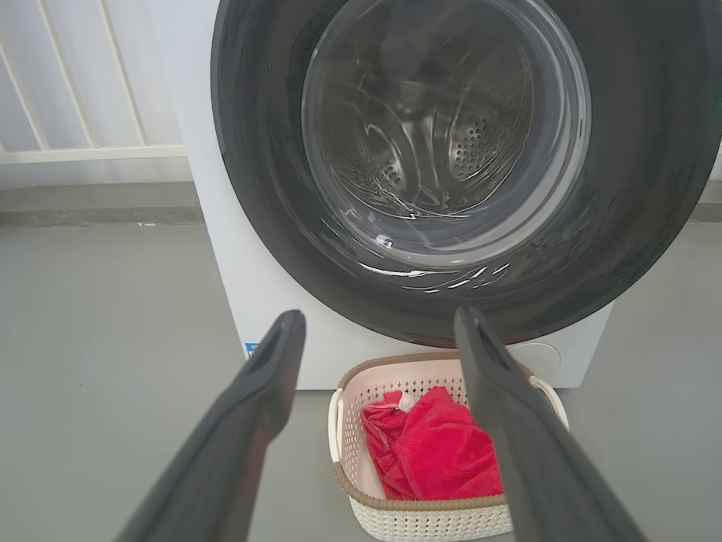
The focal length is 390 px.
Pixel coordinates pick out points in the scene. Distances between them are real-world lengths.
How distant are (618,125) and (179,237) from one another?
1.213 meters

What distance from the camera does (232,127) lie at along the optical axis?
1.347 feet

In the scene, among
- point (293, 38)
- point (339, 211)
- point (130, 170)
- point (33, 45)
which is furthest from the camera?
point (130, 170)

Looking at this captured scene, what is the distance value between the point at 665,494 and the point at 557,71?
56.9 centimetres

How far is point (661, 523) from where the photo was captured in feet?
1.532

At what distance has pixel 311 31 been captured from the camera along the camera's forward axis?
377 mm

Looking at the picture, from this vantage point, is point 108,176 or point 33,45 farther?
point 108,176

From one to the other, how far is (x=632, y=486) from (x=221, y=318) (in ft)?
2.651

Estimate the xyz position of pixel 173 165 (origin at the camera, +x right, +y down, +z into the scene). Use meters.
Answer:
(-0.665, -0.375, 1.377)

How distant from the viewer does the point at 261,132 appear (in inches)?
16.78

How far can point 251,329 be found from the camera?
61.3 centimetres

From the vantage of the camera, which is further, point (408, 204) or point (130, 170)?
point (130, 170)

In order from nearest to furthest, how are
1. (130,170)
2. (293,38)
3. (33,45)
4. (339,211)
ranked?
(293,38)
(339,211)
(33,45)
(130,170)

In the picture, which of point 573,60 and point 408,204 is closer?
point 573,60

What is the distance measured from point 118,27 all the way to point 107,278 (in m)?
0.688

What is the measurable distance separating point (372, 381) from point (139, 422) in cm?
42.1

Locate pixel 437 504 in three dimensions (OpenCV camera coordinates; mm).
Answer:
(77, 234, 386)

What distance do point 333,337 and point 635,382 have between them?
0.543 meters

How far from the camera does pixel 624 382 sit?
0.663m

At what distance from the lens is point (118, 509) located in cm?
55.0

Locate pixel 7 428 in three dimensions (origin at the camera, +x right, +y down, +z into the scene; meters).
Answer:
(-0.620, 0.276, 0.684)

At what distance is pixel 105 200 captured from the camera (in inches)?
54.00

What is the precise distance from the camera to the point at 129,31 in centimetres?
102.9
